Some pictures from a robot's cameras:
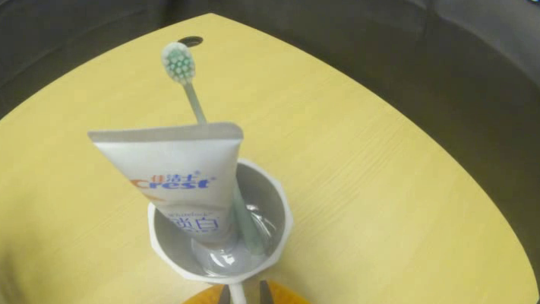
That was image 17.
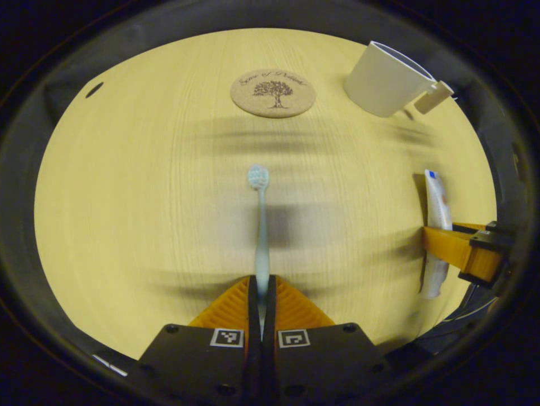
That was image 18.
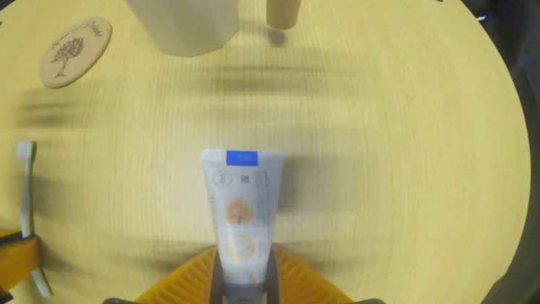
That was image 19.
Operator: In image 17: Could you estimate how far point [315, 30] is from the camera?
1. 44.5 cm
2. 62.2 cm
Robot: 1
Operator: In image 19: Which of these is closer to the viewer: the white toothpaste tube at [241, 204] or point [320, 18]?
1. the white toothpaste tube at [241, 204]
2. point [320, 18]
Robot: 1
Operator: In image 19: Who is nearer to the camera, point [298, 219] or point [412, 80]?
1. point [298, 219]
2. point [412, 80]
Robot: 1
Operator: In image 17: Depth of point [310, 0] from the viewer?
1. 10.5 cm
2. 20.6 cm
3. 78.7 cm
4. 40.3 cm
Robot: 4
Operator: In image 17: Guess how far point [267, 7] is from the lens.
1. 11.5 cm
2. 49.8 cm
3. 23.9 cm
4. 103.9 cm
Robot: 2
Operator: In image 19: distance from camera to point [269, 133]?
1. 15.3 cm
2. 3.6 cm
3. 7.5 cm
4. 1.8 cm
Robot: 1
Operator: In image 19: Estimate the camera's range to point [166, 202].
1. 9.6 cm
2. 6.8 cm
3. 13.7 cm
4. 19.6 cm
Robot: 3
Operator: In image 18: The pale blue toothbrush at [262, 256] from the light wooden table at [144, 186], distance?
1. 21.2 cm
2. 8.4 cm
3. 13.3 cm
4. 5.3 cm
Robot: 3
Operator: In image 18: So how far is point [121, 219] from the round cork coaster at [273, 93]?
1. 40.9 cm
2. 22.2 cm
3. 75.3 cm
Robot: 2
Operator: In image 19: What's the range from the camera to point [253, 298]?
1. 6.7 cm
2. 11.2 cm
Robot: 2
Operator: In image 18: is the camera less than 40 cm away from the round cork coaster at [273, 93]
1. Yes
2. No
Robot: 1
